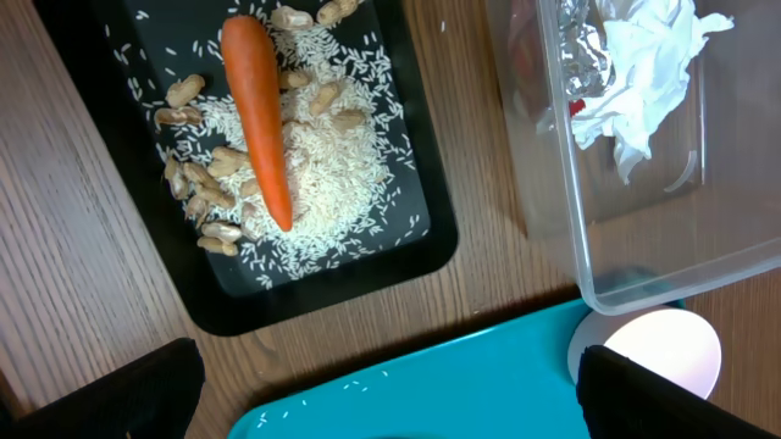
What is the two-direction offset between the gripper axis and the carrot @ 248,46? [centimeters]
Left 8.3 centimeters; up 6.2 centimeters.
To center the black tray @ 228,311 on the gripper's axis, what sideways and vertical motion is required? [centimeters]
Left 11.8 centimeters; down 11.3 centimeters.
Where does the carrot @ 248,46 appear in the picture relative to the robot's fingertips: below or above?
Above.
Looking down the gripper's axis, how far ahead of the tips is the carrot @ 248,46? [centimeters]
17.7 centimeters.
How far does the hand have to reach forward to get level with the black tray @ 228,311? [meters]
0.157 meters.
